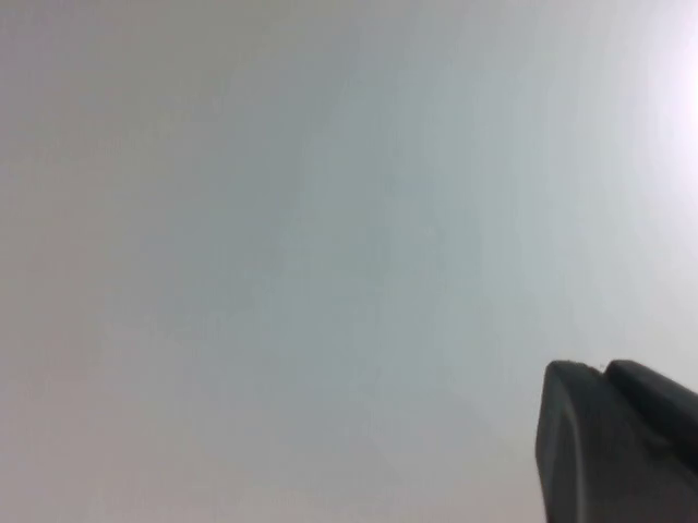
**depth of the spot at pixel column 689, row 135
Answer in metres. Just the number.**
0.466

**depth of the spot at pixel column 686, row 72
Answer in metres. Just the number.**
0.462

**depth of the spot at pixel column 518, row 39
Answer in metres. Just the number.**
0.452

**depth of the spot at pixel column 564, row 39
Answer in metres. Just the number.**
0.455

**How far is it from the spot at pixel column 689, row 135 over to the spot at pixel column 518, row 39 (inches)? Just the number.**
5.4

